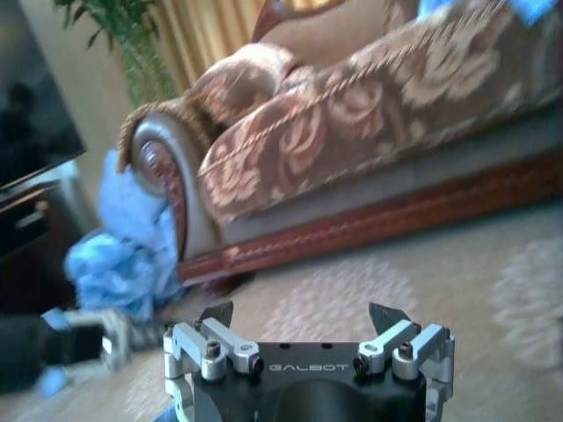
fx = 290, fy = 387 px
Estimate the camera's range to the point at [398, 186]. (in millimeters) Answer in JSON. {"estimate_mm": 821}
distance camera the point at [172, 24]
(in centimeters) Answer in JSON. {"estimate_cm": 269}
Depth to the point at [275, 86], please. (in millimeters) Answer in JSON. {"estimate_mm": 1095}
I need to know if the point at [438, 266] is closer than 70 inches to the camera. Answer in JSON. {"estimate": true}
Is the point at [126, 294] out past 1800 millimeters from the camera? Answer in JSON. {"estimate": false}
